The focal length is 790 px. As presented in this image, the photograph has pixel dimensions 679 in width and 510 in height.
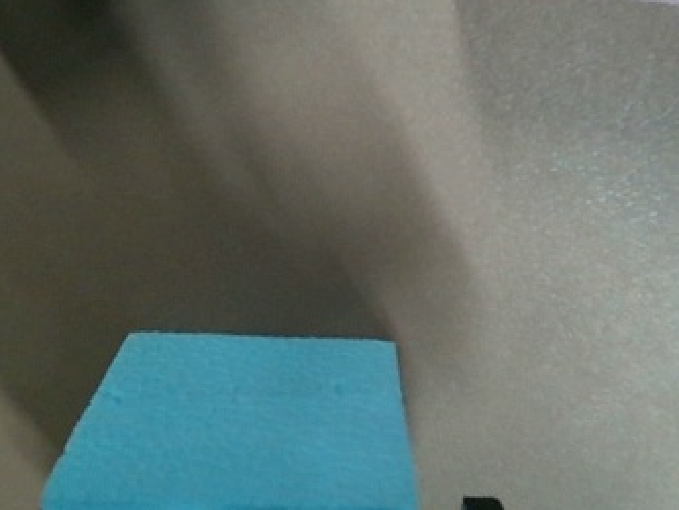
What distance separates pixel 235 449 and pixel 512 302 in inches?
2.82

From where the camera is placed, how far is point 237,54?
5.99 inches

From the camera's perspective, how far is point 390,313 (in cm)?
17.1

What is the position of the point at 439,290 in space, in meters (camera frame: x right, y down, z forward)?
(0.021, 0.008, 0.169)

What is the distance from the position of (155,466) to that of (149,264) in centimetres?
5.5

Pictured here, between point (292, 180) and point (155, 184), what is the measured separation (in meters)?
0.03

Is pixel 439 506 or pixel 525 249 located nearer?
pixel 525 249

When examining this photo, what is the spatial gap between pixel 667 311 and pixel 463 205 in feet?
0.17

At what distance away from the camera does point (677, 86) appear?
0.506ft

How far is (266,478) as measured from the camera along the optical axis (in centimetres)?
12.1

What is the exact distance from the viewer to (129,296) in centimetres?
17.0

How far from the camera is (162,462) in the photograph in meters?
0.12

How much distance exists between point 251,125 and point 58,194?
0.04 meters

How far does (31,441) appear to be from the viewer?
0.18 m

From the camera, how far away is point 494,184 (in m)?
0.16

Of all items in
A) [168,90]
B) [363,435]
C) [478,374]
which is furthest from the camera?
[478,374]

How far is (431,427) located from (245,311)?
0.165 feet

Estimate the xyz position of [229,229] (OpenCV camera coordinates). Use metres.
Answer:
(-0.023, -0.005, 0.164)

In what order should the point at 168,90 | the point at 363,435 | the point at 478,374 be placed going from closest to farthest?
the point at 363,435 < the point at 168,90 < the point at 478,374

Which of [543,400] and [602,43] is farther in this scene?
[543,400]

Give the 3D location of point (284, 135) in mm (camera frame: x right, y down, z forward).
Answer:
(-11, -24, 158)

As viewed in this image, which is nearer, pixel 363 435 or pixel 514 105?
pixel 363 435

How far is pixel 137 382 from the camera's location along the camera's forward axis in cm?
14.9
